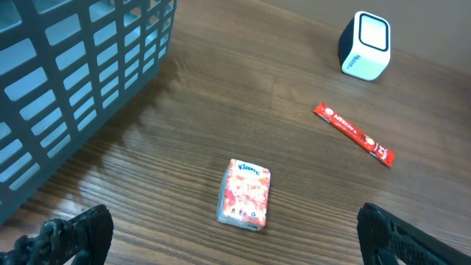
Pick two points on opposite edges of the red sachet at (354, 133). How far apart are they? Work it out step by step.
Actual span ≈ 15.4 cm
Edges: (317, 107), (392, 160)
Span in pixels = √((392 − 317)² + (160 − 107)²) = 92 px
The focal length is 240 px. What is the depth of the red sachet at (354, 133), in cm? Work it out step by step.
Depth = focal length × actual span / span in pixels = 240 × 15.4 / 92 = 40.2 cm
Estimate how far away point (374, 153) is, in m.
0.398
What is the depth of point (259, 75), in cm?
43.8
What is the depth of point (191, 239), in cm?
26.0
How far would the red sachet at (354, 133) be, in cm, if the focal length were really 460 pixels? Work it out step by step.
Depth = focal length × actual span / span in pixels = 460 × 15.4 / 92 = 77.0 cm
